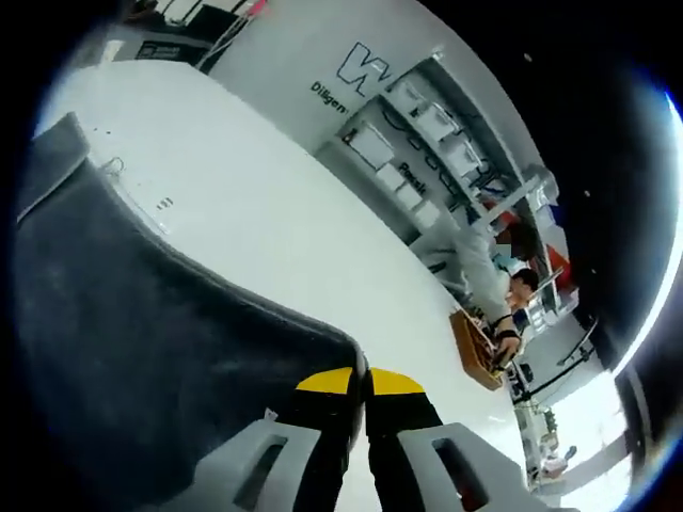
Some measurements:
Depth estimate for the surface at (347,282), please. Use millimetres. roughly 398 millimeters
Check: the surface at (190,189) nearer than 100 millimeters to camera? no
Please report how much more distance separates the camera from the surface at (432,257) than from the surface at (189,252). Use millimetres. roughly 988 millimeters
Which would the camera see as farther away: the surface at (412,282) or the surface at (543,266)? the surface at (543,266)
What's the as-the-crow-flies distance from the surface at (190,189) to the surface at (432,257)? Use millimetres. roughly 1153 millimeters
How far does the surface at (397,210) lie from the point of view of this shot? Use millimetres. roughly 2462 millimeters
